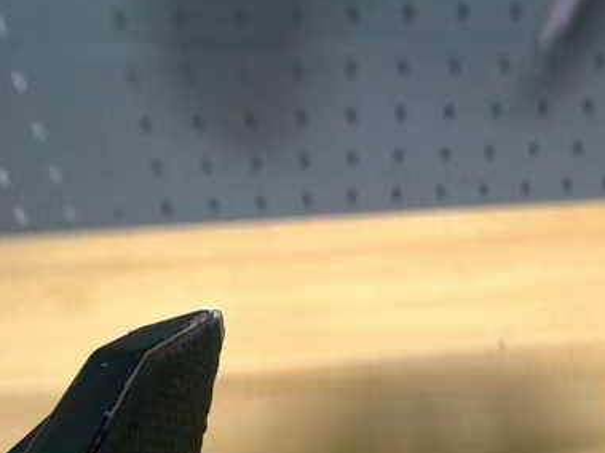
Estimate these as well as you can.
How far is the surface at (29, 327) from me, looking through this camera (centimetres)?
Answer: Looks like 29.8 cm.
closer one? the surface at (230, 260) / the surface at (106, 383)
Answer: That's the surface at (106, 383).
Say the depth of the surface at (591, 184). Use centimetres.
Answer: Looks like 33.6 cm.
At what distance from the camera does the surface at (565, 163) appear (centimetres)?
Answer: I'd estimate 33.1 cm.
Please tell me the depth of the surface at (351, 29) as seen from the camera. Use centimetres.
Answer: 29.6 cm, roughly.
Along the viewing direction, how far away is the surface at (308, 166) (centimetres)?
Answer: Close to 33.8 cm.
How far off is the surface at (351, 29) from the surface at (230, 260) (centimetres)?
Answer: Just about 12.5 cm.
